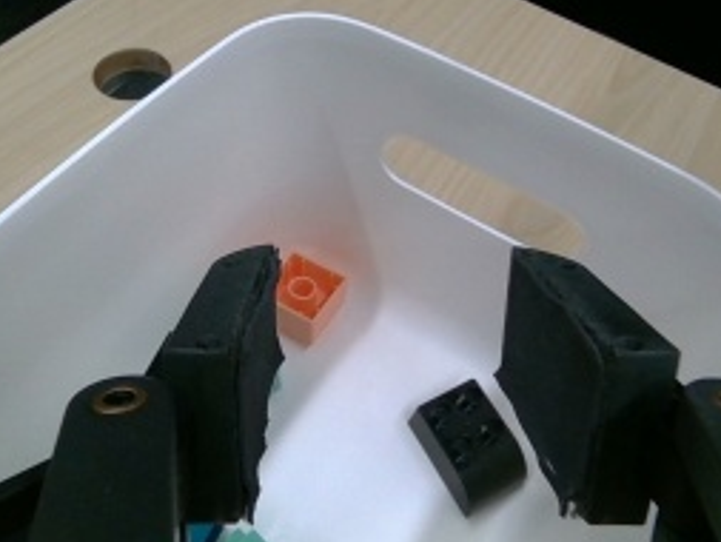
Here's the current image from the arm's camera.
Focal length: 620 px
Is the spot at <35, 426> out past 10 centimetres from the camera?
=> yes
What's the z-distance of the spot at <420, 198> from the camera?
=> 25.1 centimetres
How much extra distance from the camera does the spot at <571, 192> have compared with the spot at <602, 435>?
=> 13.5 centimetres
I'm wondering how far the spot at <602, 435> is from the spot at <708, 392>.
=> 1.3 centimetres
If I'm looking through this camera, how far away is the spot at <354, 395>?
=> 28.8 centimetres
